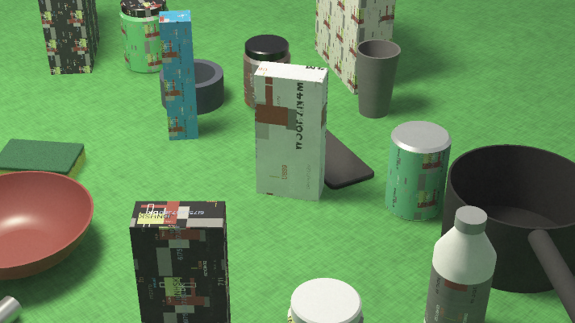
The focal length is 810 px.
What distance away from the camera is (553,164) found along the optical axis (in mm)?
1009

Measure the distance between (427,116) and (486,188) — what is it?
0.242 metres

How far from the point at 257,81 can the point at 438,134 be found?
0.761 ft

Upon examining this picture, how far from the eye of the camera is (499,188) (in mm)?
1053

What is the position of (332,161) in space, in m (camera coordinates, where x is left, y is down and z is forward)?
(-0.063, 0.000, 1.143)

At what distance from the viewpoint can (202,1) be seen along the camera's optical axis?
5.393 feet

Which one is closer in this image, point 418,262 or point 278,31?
point 418,262

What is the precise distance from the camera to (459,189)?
1025 millimetres

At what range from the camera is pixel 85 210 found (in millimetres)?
995

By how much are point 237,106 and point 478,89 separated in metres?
0.394

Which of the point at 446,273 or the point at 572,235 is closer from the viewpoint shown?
the point at 446,273

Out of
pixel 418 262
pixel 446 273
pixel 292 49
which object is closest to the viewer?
pixel 446 273

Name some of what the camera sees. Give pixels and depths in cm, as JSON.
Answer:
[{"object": "bowl", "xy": [12, 224], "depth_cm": 102.2}, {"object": "cup", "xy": [376, 76], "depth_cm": 121.0}, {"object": "box", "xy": [179, 74], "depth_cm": 114.3}, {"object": "pot", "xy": [530, 202], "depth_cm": 105.2}]

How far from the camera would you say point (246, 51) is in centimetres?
123.4

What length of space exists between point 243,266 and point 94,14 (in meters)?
0.683

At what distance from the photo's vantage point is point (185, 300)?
2.592 ft

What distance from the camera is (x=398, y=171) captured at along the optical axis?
1012mm

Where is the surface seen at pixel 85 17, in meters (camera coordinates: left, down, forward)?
(0.335, -0.240, 1.344)
